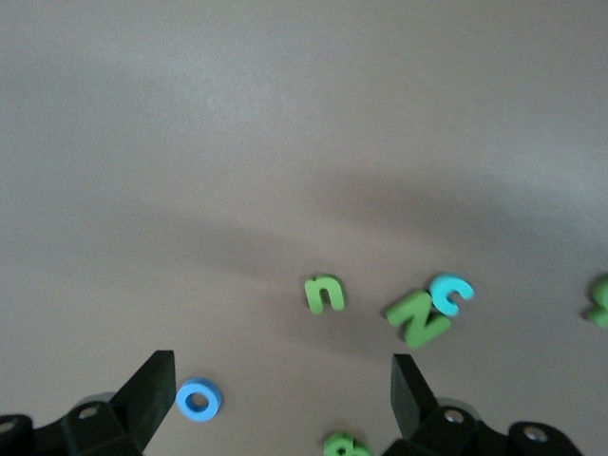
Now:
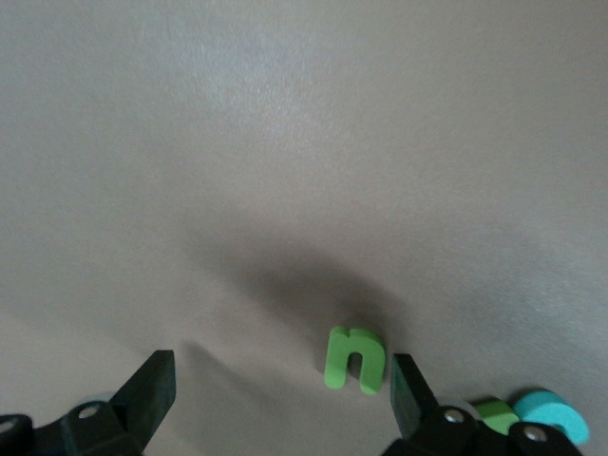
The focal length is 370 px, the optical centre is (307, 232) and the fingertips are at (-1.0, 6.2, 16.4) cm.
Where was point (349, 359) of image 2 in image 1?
[320, 293]
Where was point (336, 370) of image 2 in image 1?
[315, 302]
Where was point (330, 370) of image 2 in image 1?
[311, 303]
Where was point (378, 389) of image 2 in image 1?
[343, 307]
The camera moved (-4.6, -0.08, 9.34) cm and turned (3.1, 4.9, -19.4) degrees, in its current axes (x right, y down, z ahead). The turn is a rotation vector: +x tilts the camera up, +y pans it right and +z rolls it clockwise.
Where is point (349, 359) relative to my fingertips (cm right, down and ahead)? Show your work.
In image 1: (320, 293)
Lens distortion: small
Corrected for the turn = (320, 293) rotated by (-3.1, -4.9, 19.4) degrees = (264, 309)
Shift in x = 264 − 349 = -85 px
Pixels from centre = 264 − 307 = -43 px
Depth = (focal length × move right − pixels from centre × move ahead) ÷ shift = (370 × (-4.6) − (-43) × 9.34) ÷ (-85) = (-1702 − (-401.62)) ÷ (-85) = -1300.38 ÷ (-85) = 15.3 cm
Right of the camera = (x − centre x) × depth ÷ focal length = (349 − 307) × 15.3 ÷ 370 = 1.7 cm
Down from the camera = (y − centre y) × depth ÷ focal length = (359 − 232) × 15.3 ÷ 370 = 5.3 cm
From the fingertips = (right, down, depth) − fingertips = (1.7, 5.3, 15.3) − (-1.0, 6.2, 16.4) = (2.7, -0.9, -1.1) cm
If I closed now, would that point be between the fingertips? maybe
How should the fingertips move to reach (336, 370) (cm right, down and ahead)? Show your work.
In image 1: (315, 302)
Lens distortion: small
Corrected for the turn = (315, 302) rotated by (-3.1, -4.9, 19.4) degrees = (256, 316)
Shift in x = 256 − 336 = -80 px
Pixels from centre = 256 − 307 = -51 px
Depth = (focal length × move right − pixels from centre × move ahead) ÷ shift = (370 × (-4.6) − (-51) × 9.34) ÷ (-80) = (-1702 − (-476.34)) ÷ (-80) = -1225.66 ÷ (-80) = 15.3 cm
Right of the camera = (x − centre x) × depth ÷ focal length = (336 − 307) × 15.3 ÷ 370 = 1.2 cm
Down from the camera = (y − centre y) × depth ÷ focal length = (370 − 232) × 15.3 ÷ 370 = 5.7 cm
From the fingertips = (right, down, depth) − fingertips = (1.2, 5.7, 15.3) − (-1.0, 6.2, 16.4) = (2.2, -0.5, -1.1) cm
If I closed now, would that point be between the fingertips? maybe
